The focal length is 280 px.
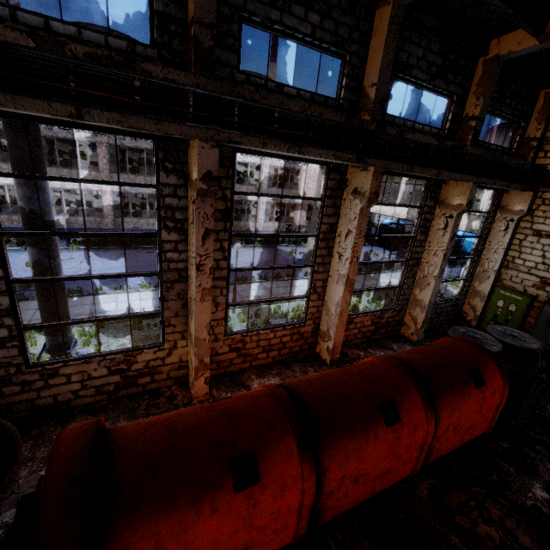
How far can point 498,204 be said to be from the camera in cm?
1208

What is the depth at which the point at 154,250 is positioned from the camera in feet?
71.7

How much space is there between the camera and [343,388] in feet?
17.9

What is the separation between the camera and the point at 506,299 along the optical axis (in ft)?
39.4

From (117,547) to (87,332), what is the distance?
864 centimetres

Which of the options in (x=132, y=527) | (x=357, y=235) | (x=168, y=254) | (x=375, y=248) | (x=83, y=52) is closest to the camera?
(x=132, y=527)

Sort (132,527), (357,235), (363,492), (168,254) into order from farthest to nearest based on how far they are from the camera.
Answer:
1. (357,235)
2. (168,254)
3. (363,492)
4. (132,527)

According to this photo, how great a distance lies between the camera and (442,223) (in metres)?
10.2

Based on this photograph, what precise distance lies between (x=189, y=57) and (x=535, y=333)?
1517 centimetres

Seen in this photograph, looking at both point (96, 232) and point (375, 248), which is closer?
point (96, 232)

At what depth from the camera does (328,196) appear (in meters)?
8.05

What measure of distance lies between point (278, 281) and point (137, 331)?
30.6 ft

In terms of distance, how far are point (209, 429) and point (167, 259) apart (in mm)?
3976

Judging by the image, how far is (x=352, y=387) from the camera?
5.50 meters

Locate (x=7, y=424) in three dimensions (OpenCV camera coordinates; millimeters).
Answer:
(-5236, 2916, 5379)

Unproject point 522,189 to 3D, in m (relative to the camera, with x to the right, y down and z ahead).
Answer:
(9.66, -3.33, 10.71)

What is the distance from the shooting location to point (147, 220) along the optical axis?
78.2 ft

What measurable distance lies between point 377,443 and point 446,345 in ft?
12.5

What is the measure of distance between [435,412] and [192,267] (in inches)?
243

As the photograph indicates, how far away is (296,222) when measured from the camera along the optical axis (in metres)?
30.3

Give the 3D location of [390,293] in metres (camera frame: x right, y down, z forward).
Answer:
(7.65, 1.22, 18.20)

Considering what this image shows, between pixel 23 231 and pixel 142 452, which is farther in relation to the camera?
pixel 23 231

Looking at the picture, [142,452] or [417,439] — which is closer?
[142,452]
